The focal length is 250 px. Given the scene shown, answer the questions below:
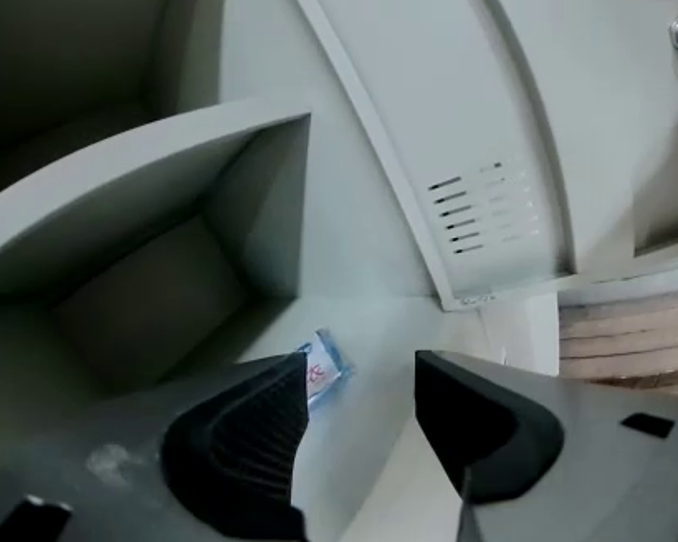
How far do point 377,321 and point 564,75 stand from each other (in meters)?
0.231

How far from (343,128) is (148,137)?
0.426 ft

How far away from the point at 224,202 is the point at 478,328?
36.6 cm

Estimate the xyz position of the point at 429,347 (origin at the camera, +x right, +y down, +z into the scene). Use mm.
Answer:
(66, 58, 178)

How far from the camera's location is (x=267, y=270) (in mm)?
385

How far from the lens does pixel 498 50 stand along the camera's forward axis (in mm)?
89

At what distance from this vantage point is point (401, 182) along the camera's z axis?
149 mm

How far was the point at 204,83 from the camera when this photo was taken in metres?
0.219

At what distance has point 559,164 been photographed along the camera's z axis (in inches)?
4.08

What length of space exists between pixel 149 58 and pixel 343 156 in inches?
14.91

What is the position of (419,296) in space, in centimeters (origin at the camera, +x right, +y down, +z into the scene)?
(7.5, 2.5, 23.0)

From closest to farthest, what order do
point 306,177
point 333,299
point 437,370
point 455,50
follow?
1. point 437,370
2. point 455,50
3. point 306,177
4. point 333,299

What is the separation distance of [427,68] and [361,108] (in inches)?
1.90

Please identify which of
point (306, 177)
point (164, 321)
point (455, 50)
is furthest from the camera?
point (164, 321)

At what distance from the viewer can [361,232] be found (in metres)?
0.224

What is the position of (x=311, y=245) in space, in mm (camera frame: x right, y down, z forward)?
(-31, -28, 279)

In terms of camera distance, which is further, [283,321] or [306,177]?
[283,321]

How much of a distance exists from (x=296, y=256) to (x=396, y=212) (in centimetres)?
15.9

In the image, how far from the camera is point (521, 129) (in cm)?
11.0

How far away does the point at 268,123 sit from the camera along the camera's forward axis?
149 mm

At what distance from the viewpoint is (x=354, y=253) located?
247 mm

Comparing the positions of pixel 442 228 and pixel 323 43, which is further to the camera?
pixel 442 228
